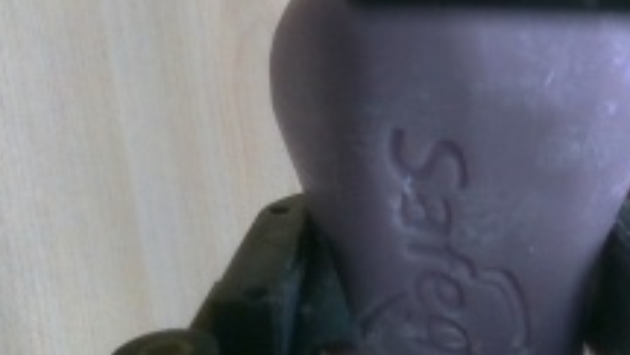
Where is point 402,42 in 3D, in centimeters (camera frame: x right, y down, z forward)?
(0.9, -1.4, 6.7)

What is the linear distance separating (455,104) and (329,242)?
0.083 ft

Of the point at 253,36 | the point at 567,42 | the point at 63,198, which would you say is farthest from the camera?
the point at 253,36

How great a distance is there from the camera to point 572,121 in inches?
2.67

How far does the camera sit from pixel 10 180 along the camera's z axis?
18.5 centimetres

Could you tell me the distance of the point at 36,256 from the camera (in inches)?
7.26

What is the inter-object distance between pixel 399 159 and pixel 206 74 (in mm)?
180

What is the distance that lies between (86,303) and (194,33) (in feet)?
0.348

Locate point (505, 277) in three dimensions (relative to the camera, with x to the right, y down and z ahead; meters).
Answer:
(0.023, 0.012, 0.076)

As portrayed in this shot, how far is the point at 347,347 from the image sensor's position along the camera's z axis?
0.083m

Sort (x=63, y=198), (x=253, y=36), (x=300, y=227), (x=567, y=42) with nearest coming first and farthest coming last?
(x=567, y=42)
(x=300, y=227)
(x=63, y=198)
(x=253, y=36)

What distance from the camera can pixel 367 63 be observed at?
69mm

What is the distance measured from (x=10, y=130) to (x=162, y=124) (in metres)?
0.049

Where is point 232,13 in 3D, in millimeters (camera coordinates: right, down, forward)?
(-31, -65, 260)

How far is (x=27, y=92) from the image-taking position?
19.5cm

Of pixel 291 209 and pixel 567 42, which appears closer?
pixel 567 42

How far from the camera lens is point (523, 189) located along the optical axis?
72 mm

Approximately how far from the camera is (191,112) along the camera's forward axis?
233 millimetres

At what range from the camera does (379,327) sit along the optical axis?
0.081 m

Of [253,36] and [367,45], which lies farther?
[253,36]

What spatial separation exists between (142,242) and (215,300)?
0.472 ft

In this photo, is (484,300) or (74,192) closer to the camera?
(484,300)
